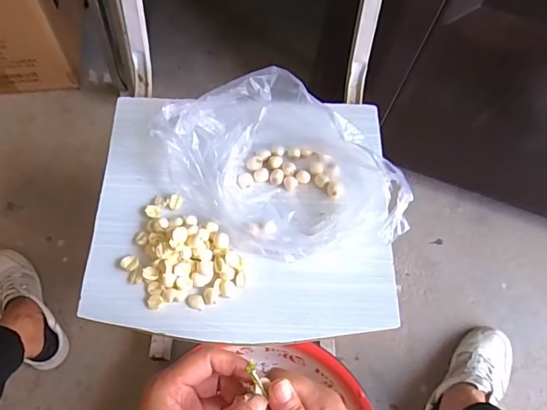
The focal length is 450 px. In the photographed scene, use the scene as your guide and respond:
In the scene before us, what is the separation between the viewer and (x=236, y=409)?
0.892 ft

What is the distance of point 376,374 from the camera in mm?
767

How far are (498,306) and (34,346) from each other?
0.81 metres

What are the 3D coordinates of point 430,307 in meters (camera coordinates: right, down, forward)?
(0.284, 0.189, 0.828)

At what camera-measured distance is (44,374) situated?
0.73 m

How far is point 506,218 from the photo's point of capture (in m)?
0.91

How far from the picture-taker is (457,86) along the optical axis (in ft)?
2.35

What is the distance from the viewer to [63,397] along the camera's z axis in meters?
0.72

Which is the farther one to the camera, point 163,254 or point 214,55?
point 214,55

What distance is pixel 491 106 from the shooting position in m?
0.71

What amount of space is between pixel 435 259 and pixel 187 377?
68.7 centimetres

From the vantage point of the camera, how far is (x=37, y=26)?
835mm

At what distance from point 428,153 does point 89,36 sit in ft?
2.53

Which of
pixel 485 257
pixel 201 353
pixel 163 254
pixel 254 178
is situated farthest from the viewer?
pixel 485 257

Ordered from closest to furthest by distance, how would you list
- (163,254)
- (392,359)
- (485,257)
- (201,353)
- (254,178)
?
(201,353) → (163,254) → (254,178) → (392,359) → (485,257)

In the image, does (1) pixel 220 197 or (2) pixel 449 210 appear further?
(2) pixel 449 210

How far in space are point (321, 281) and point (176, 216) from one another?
17.2 centimetres

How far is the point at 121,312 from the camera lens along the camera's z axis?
1.450 feet

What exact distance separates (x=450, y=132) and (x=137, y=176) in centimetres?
52.9

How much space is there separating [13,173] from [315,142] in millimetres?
693

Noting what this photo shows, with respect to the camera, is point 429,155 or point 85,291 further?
point 429,155

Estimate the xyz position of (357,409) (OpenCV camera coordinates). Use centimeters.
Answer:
(12.3, 30.4, 65.4)

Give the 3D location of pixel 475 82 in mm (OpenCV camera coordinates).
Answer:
(298, -180, 699)
